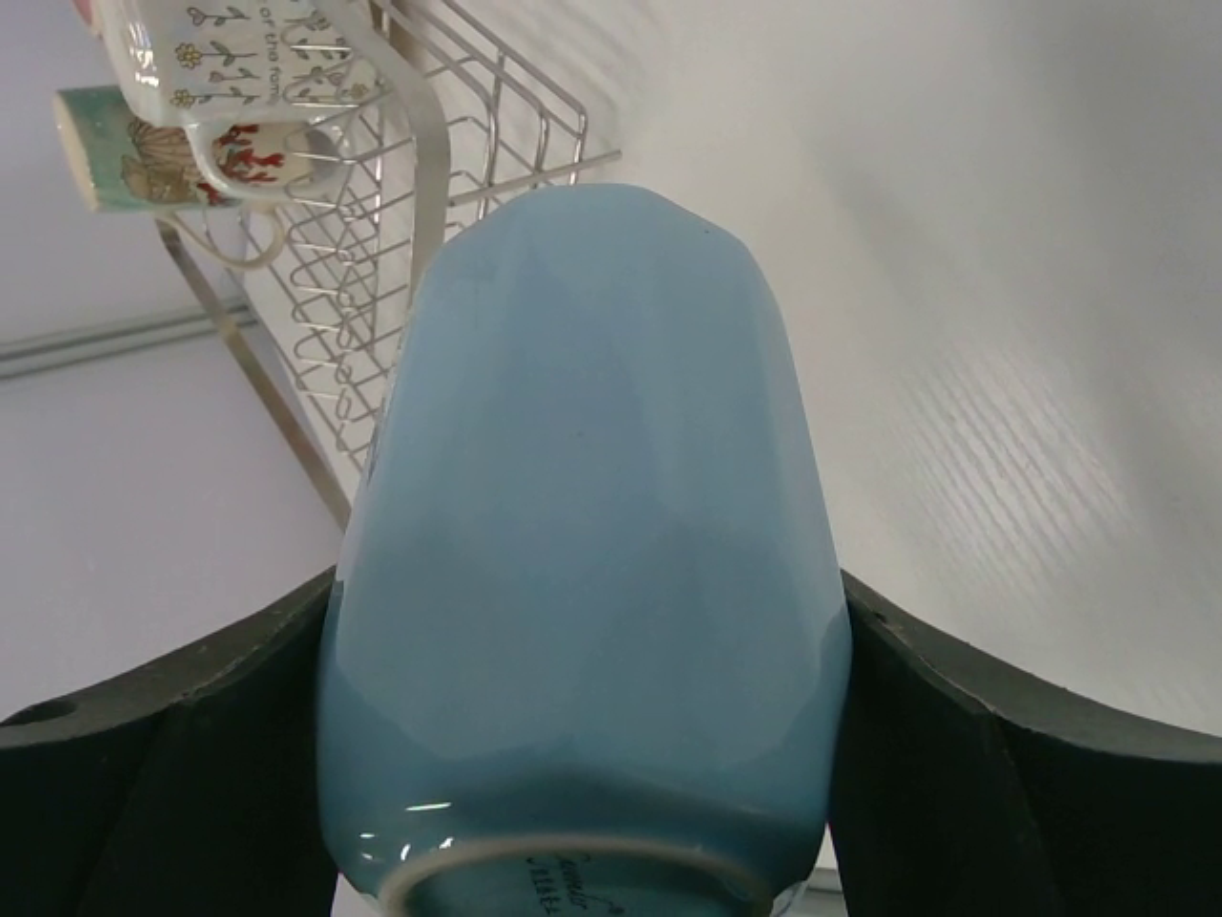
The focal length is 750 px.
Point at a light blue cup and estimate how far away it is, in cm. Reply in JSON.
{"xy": [583, 679], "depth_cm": 8.1}
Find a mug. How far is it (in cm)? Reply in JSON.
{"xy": [205, 67], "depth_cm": 36.6}
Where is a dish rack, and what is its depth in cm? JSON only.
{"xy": [464, 125], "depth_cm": 41.4}
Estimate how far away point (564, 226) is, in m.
0.12
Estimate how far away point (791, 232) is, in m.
0.28
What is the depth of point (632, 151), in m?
0.33
